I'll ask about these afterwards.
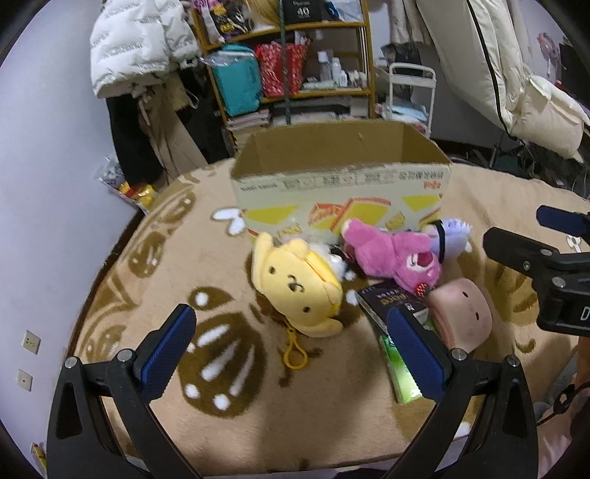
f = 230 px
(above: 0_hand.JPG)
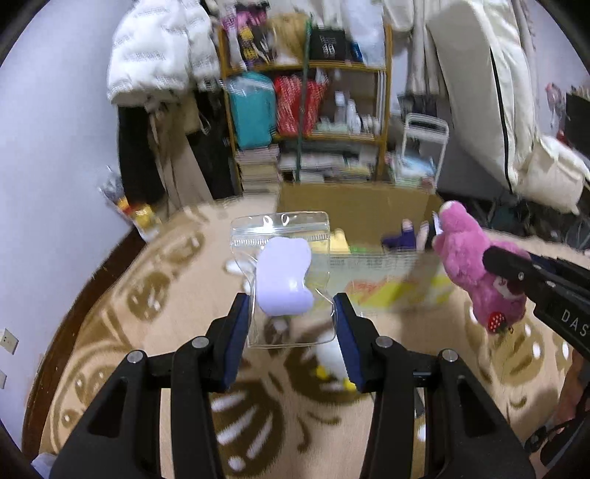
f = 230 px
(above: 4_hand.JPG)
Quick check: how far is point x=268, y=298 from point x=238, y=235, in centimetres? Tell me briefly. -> approx 4.3 centimetres
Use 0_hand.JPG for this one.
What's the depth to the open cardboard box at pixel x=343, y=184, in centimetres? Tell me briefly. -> The open cardboard box at pixel x=343, y=184 sits about 21.6 centimetres away.
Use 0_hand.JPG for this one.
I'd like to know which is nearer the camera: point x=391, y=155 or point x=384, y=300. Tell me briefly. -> That would be point x=384, y=300.
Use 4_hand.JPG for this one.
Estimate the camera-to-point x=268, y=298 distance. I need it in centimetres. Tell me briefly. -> Approximately 10.8 centimetres.
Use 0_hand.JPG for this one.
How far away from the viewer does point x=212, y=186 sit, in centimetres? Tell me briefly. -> Somewhere near 43.2 centimetres.
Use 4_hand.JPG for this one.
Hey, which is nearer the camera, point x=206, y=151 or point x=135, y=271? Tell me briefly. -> Closer: point x=135, y=271
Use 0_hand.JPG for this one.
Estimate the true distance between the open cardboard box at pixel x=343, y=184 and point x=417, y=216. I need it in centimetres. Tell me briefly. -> The distance is about 11.1 centimetres.
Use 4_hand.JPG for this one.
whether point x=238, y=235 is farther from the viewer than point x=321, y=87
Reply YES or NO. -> NO
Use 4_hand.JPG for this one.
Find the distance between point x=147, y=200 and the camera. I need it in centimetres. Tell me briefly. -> 86.6 centimetres.
